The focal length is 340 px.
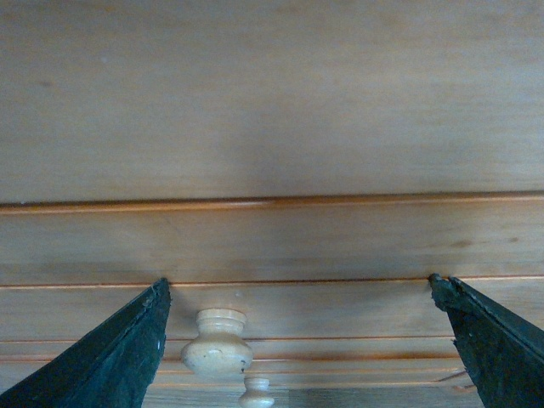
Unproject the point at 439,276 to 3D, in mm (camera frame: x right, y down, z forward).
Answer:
(47, 19, 95)

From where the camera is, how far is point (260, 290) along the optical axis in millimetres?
104

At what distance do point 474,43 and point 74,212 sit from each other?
0.252 feet

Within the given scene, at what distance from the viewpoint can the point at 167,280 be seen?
94 mm

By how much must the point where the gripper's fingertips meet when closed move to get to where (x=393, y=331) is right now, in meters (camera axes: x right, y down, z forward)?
(0.042, 0.028, 0.037)

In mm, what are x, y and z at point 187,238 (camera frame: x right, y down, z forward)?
(-20, 7, 78)

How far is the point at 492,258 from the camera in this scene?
0.089m

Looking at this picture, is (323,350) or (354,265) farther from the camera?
(323,350)

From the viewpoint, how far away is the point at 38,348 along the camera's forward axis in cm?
16.0

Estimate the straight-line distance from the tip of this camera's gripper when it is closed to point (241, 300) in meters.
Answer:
0.022

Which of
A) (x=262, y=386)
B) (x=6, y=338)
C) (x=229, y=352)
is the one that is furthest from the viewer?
(x=262, y=386)

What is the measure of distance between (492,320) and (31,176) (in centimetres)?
10.3

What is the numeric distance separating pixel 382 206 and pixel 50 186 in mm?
65

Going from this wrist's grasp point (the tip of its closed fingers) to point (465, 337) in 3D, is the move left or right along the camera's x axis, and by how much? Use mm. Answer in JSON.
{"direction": "right", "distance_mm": 43}

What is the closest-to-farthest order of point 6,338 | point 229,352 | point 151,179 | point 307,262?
1. point 151,179
2. point 307,262
3. point 229,352
4. point 6,338

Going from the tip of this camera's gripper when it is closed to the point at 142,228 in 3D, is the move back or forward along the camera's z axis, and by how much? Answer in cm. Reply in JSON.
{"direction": "back", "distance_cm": 2.5}

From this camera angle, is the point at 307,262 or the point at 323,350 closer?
the point at 307,262

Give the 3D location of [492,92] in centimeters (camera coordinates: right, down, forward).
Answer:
(3.3, -1.8, 5.1)

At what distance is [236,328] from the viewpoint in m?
0.117

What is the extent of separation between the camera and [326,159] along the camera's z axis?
0.196 ft

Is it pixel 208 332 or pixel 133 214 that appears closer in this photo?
pixel 133 214

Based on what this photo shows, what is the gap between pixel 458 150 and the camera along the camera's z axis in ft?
0.192

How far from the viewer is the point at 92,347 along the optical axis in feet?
0.226

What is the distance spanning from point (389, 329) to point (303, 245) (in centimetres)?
8.0

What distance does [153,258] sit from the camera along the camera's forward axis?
8.7cm

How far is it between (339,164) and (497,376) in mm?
65
